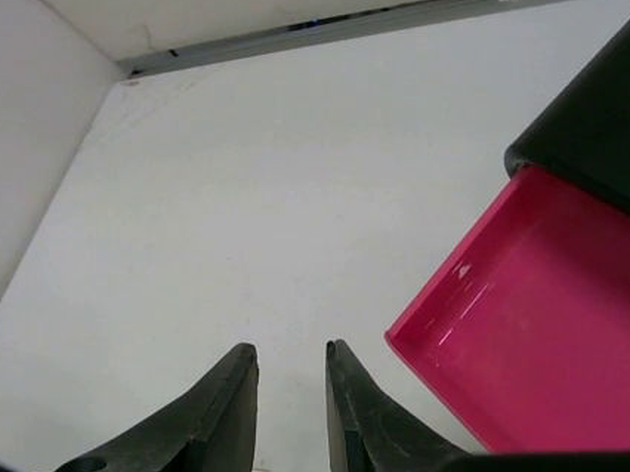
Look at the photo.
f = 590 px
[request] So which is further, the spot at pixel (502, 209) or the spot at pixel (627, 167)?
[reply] the spot at pixel (502, 209)
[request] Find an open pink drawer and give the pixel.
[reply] (576, 348)
